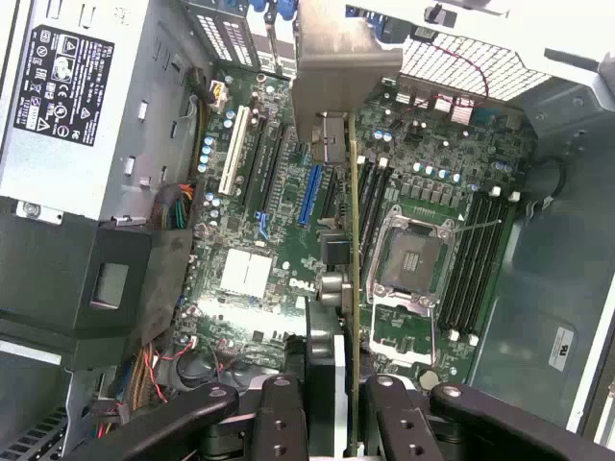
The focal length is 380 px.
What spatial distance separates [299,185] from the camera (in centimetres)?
37.4

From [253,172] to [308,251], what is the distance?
96 millimetres

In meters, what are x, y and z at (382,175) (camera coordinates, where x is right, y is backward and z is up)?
(0.075, -0.373, 0.059)

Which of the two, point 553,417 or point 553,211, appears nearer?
point 553,417

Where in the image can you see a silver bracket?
(341, 77)

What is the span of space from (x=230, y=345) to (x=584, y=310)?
305 mm

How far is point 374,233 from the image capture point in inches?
14.86

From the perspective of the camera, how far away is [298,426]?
0.272 feet

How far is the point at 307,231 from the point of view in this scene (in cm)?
37.7

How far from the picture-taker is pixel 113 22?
236mm

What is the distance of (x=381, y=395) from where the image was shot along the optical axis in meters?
0.097

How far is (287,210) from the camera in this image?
1.235ft

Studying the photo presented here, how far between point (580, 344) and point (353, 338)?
0.741ft

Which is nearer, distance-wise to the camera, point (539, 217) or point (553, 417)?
point (553, 417)

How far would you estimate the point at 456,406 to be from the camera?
0.093m

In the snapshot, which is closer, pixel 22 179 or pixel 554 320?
pixel 22 179

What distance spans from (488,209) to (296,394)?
1.121 ft

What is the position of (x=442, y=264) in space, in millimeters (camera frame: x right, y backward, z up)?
(138, -383, -30)
